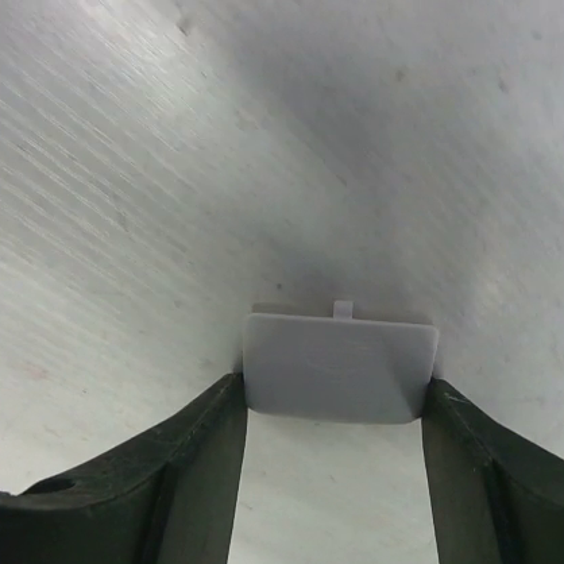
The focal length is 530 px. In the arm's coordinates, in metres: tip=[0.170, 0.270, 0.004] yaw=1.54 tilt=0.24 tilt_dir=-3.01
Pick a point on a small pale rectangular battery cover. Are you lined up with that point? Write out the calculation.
Small pale rectangular battery cover: at (340, 364)
Spot straight below the gripper: (333, 388)
Error right in the image: about 0.002 m
Error up in the image: about 0.015 m
Image right, in the arm's axes = (cos(yaw), sin(yaw)) = (cos(1.54), sin(1.54)) = (0.031, 1.000)
Image up, in the arm's axes = (-sin(yaw), cos(yaw)) = (-1.000, 0.031)
Move = error right * image right + error up * image up = 0.002 * (0.031, 1.000) + 0.015 * (-1.000, 0.031) = (-0.015, 0.002) m
Target = tip + move = (0.170, 0.270) + (-0.015, 0.002) = (0.155, 0.272) m
Length of the move = sqrt((-0.015)^2 + 0.002^2) = 0.015 m
Lined up (within 0.02 m)? 0.015 < 0.02, so yes
